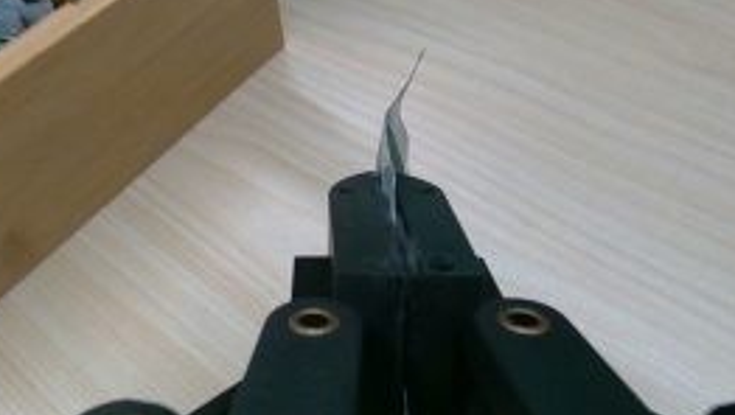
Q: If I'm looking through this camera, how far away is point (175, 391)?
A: Around 19.4 centimeters
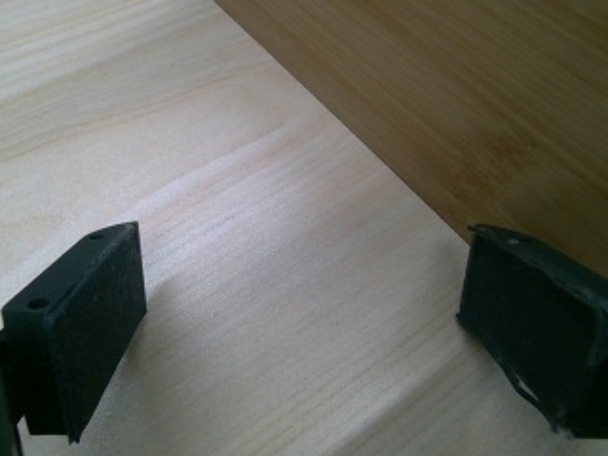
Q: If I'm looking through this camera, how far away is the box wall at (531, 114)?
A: Around 11.8 centimeters
